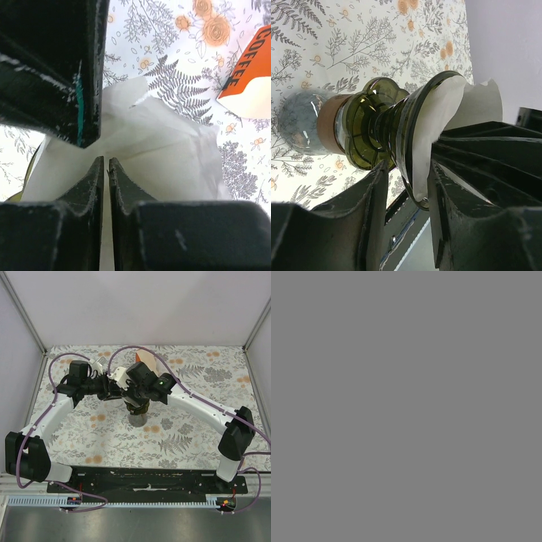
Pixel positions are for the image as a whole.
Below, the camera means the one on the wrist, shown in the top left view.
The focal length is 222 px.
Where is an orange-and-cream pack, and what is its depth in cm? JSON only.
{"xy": [262, 68], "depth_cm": 28.4}
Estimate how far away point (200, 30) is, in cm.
32.6
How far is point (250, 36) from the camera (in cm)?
34.0
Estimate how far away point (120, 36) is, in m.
0.310
